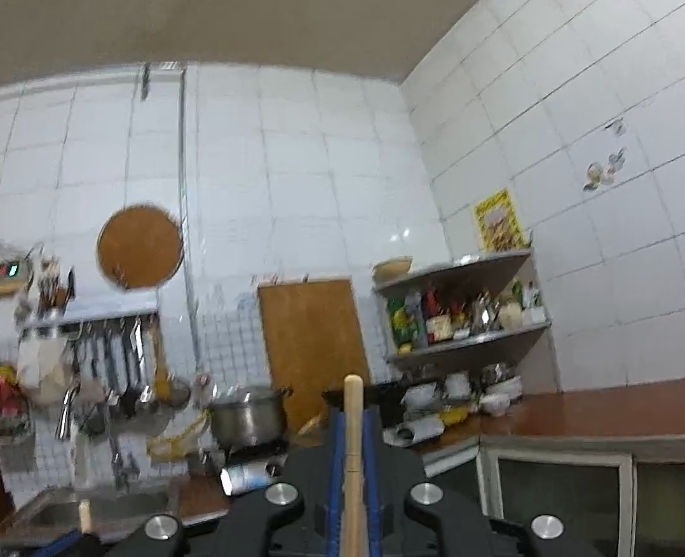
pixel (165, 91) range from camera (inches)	65.9
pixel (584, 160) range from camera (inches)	51.1
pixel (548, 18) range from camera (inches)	51.0
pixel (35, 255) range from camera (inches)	48.0
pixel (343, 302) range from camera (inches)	67.7
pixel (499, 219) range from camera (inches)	69.4
